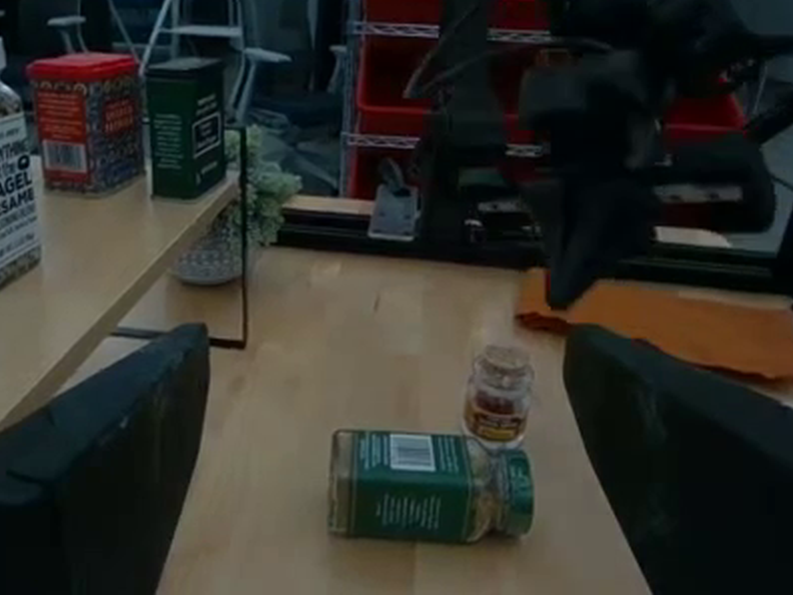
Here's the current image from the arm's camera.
The width of the green-lidded jar located at (431,487) is 5.3 cm.
The distance from the camera to the barcode label located at (409,445) comes out to 35.6 cm.
From the lens, the green-lidded jar located at (431,487) is about 33.3 cm away.
The estimate for the length of the green-lidded jar located at (431,487) is 10.4 cm.
